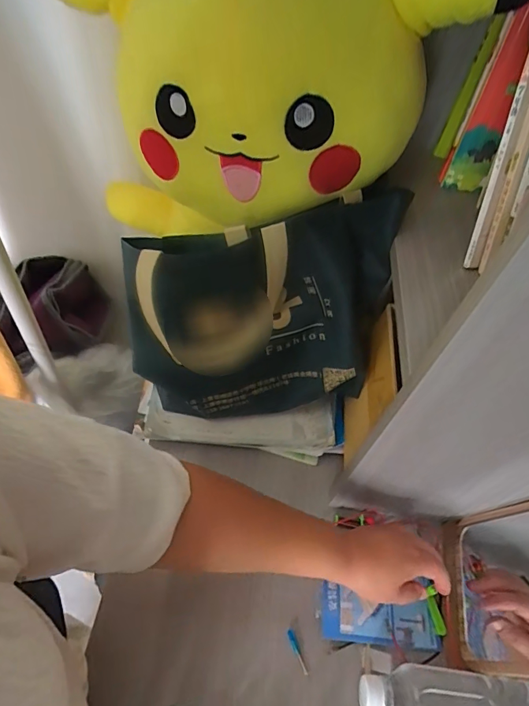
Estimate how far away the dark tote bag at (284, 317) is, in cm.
51.4
